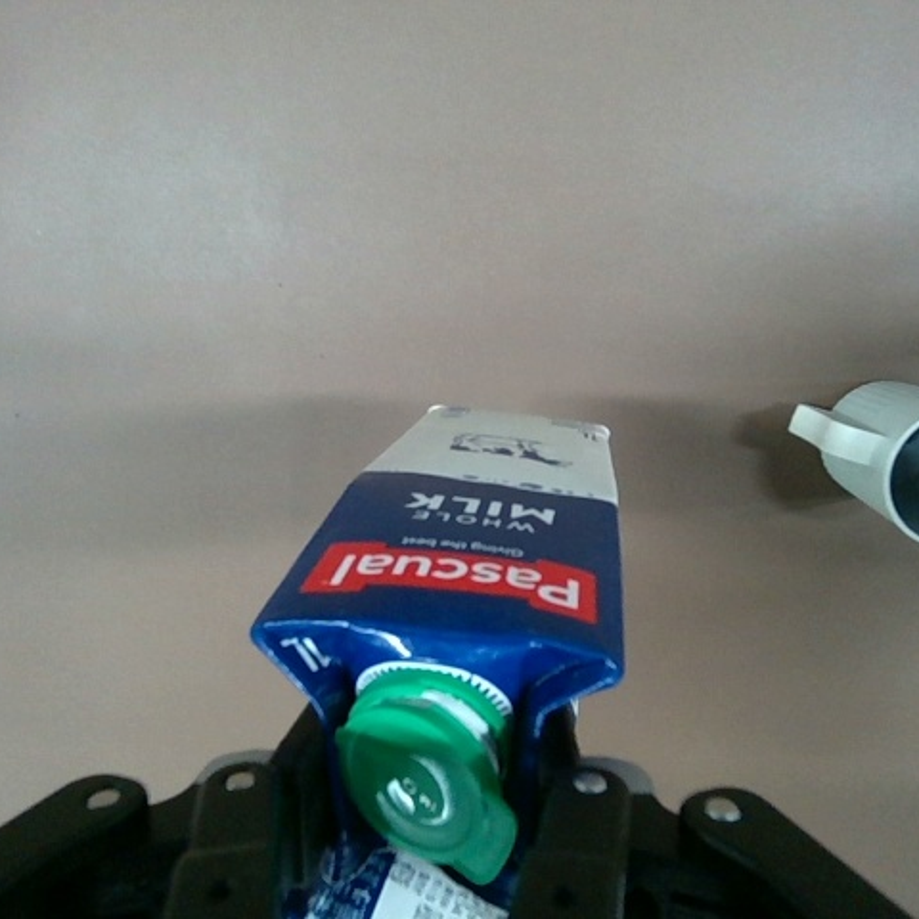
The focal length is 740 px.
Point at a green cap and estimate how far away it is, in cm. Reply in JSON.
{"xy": [424, 736], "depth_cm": 12.2}
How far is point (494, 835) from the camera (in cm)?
12.7
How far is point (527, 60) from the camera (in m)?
0.434
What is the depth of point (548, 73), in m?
0.436
